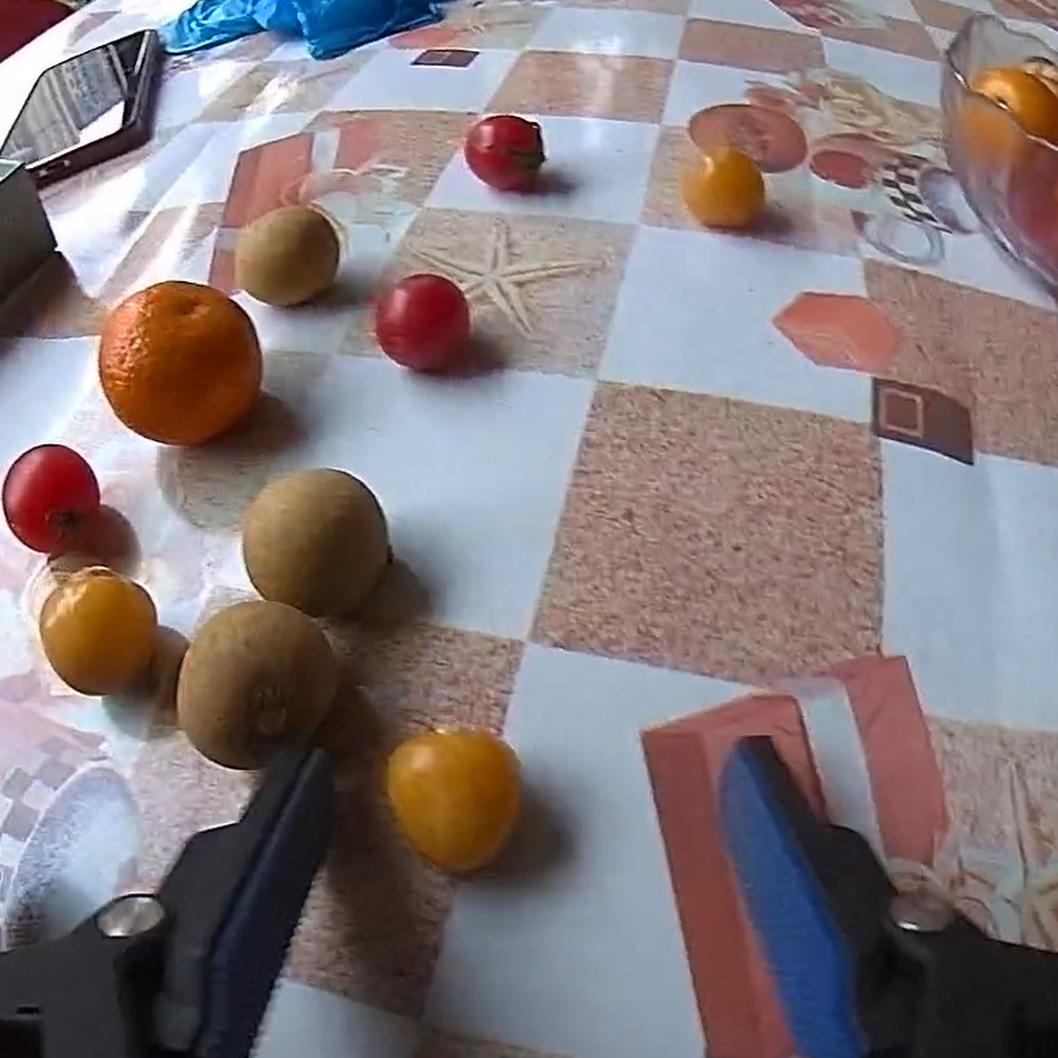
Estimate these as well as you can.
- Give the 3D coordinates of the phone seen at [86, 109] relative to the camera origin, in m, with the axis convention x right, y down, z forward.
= (-0.202, -0.205, 0.292)
